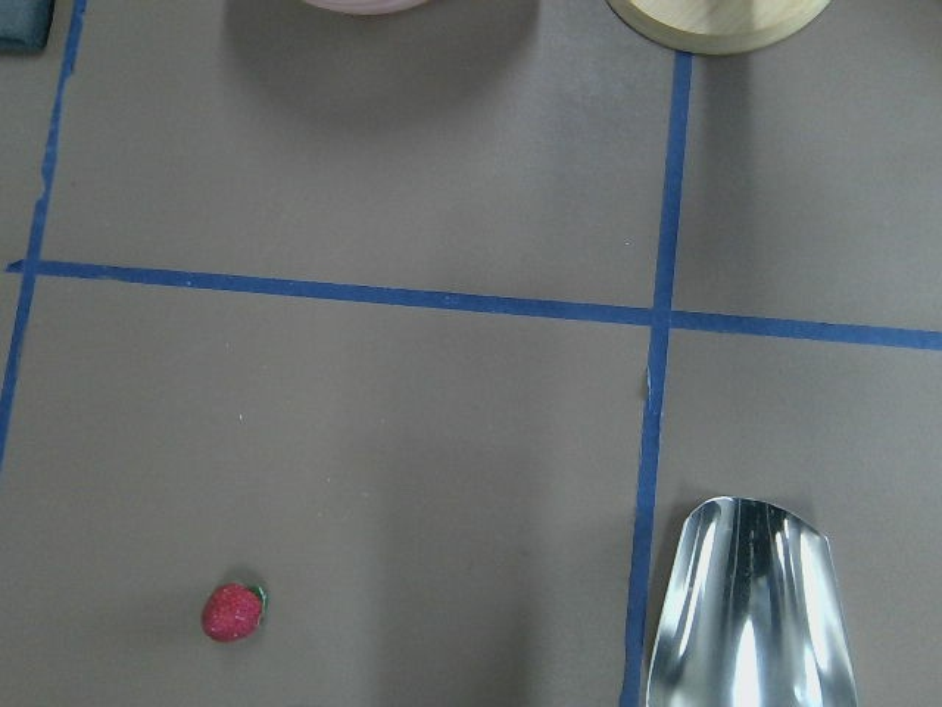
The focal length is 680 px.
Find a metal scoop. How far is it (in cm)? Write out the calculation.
Position in the image: (751, 632)
Edge pixels: (666, 602), (839, 602)
Apparent span = 839 - 666 = 173 px
Real span ≈ 8.6 cm
Distance = focal length · real span / apparent span = 680 · 8.6 / 173 = 33.8 cm
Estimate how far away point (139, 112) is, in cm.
44.4
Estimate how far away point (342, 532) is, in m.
0.39
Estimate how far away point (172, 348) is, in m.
0.42
